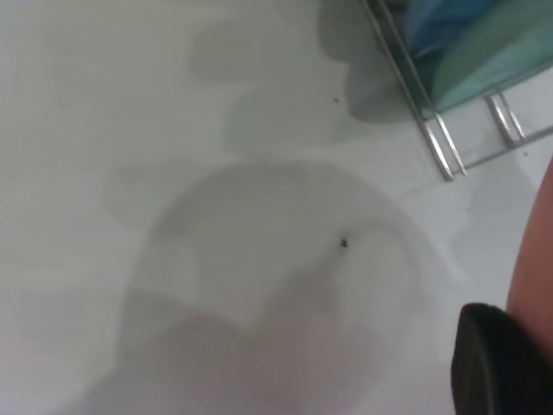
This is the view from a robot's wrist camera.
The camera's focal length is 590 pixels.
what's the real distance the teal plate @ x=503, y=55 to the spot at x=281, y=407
It's about 18 centimetres.

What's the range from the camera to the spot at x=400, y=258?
I'd estimate 32 centimetres.

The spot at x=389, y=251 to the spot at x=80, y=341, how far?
About 17 centimetres, straight-line.

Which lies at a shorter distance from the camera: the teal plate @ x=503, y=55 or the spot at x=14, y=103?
the spot at x=14, y=103

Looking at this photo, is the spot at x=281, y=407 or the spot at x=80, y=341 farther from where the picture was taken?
Farther: the spot at x=281, y=407

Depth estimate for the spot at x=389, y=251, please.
Depth: 31 centimetres.

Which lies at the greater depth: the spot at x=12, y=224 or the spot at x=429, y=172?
Probably the spot at x=429, y=172.

